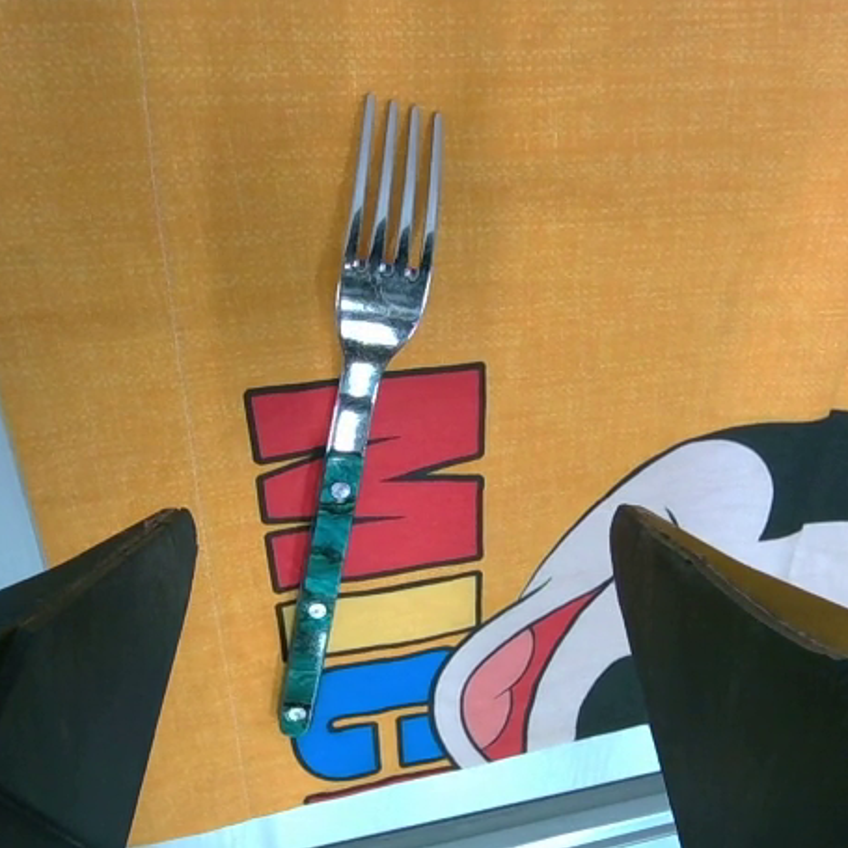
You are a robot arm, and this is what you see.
Quick check: the fork at (382, 289) or the cloth at (707, 304), which is closer to the claw?
the fork
